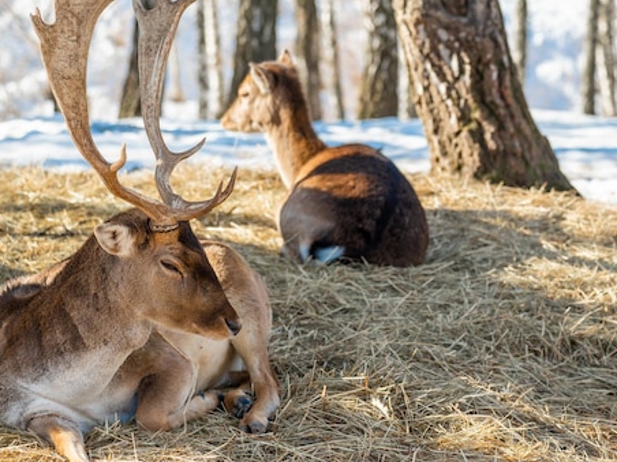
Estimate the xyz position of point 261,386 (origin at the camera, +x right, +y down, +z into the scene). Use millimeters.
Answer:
(-207, 685, 4757)

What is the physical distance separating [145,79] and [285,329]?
6.12 feet

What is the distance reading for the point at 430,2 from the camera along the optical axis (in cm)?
845

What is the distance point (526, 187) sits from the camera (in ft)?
28.5

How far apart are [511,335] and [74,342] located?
248 centimetres

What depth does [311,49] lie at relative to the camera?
1619cm

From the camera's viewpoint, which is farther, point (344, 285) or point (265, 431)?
point (344, 285)

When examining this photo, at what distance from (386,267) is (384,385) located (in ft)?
6.14

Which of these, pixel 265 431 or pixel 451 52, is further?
pixel 451 52

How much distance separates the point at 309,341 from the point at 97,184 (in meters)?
3.39

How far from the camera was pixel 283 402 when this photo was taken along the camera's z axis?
4.79 metres

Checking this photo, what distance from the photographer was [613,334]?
18.8ft

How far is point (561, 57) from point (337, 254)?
25.7m

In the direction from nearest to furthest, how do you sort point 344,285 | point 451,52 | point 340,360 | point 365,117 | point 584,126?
point 340,360 → point 344,285 → point 451,52 → point 584,126 → point 365,117

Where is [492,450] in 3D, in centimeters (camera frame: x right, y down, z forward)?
(74, 89, 436)

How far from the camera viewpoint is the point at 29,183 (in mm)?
8295

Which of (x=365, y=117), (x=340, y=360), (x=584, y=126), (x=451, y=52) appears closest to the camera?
(x=340, y=360)

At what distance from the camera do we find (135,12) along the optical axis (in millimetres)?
4367

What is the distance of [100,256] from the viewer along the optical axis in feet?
14.1

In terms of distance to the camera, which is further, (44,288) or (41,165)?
(41,165)

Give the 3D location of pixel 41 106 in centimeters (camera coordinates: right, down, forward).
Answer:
(-681, -317, 2760)

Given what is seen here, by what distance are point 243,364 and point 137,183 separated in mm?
3864

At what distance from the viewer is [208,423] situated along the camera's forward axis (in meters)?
4.54
